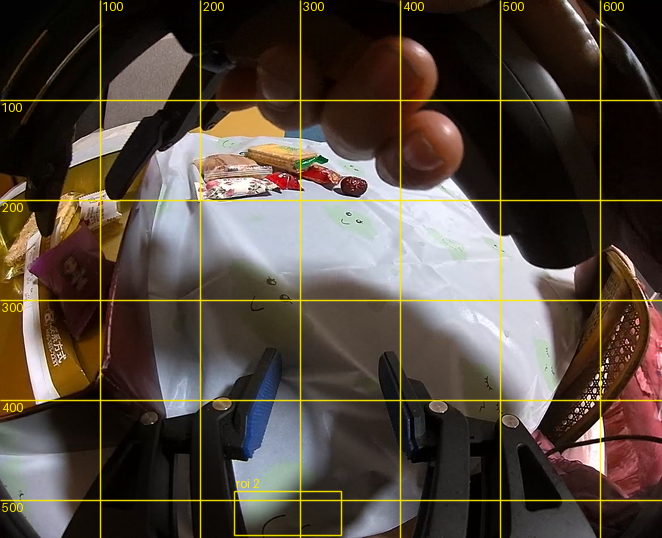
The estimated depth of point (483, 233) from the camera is 345 mm.
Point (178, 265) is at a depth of 158 mm.
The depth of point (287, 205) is 241 mm.
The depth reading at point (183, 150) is 279 mm.
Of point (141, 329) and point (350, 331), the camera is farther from point (350, 331).
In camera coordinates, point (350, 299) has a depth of 170 mm.
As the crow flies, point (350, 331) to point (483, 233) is 325 mm.
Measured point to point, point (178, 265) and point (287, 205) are 125 mm apart.
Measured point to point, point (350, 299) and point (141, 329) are 127 mm apart.
